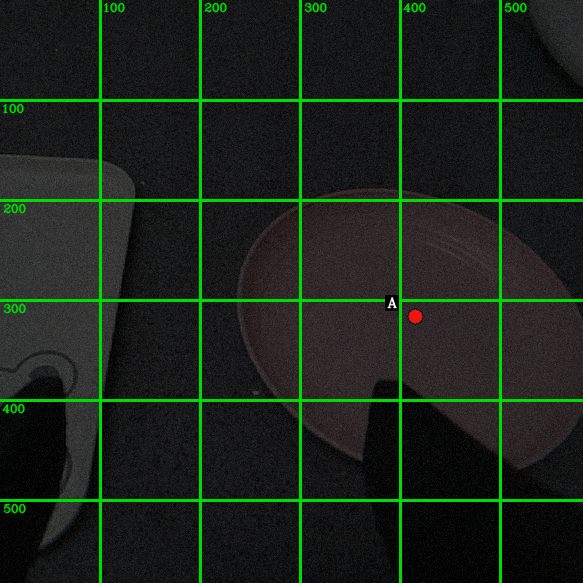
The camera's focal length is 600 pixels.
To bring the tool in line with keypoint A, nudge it right.
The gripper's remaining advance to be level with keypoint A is 9.2 inches.
